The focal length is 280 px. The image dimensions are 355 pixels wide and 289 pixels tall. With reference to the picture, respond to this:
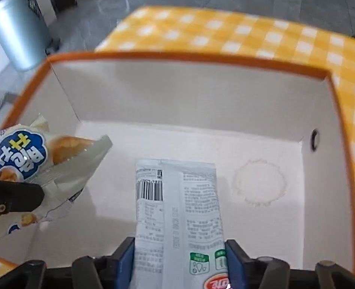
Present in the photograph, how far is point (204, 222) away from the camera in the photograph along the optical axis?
145mm

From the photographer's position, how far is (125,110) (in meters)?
0.332

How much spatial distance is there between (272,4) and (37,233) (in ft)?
5.162

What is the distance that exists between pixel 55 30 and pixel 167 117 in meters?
1.436

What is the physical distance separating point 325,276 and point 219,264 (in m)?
0.063

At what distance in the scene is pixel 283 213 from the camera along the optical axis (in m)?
0.267

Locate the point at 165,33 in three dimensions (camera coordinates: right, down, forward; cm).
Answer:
(-2.2, -20.2, 48.3)

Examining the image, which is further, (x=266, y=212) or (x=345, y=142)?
(x=266, y=212)

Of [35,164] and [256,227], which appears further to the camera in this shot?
[256,227]

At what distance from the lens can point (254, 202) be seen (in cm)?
27.8

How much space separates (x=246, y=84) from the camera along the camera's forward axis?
0.264 meters

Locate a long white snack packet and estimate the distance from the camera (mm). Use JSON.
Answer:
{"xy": [182, 218], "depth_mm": 145}

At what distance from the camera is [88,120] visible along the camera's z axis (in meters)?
0.363

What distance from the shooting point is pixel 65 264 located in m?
0.255

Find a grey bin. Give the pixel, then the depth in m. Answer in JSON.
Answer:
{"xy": [13, 30], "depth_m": 1.043}

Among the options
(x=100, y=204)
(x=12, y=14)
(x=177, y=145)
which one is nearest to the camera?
(x=100, y=204)

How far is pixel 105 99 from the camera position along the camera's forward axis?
322 millimetres

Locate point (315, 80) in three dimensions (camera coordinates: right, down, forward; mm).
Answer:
(128, -62, 237)

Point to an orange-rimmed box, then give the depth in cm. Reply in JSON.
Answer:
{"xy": [186, 59], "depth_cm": 25.6}

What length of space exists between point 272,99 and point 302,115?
0.129 ft
